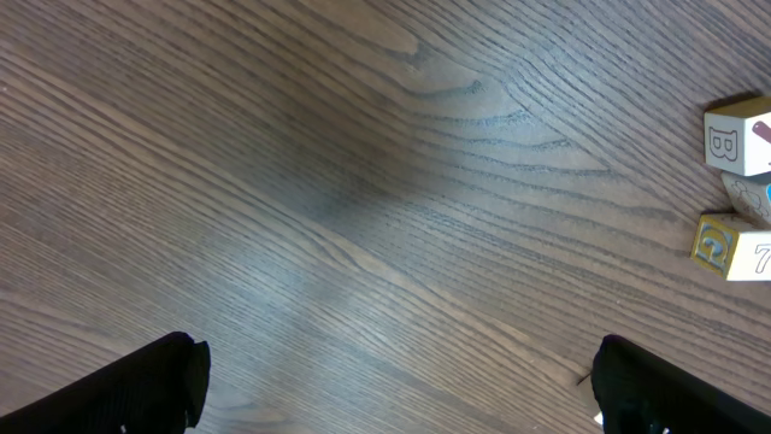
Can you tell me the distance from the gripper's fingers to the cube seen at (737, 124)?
21.6 centimeters
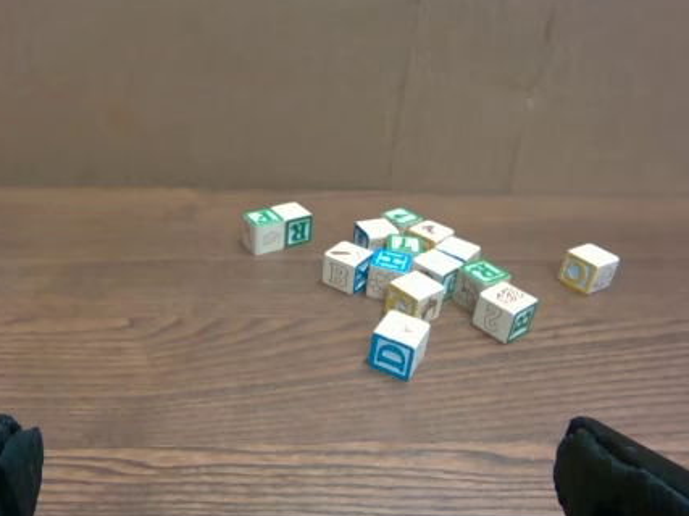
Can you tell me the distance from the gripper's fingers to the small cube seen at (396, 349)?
26.0 centimeters
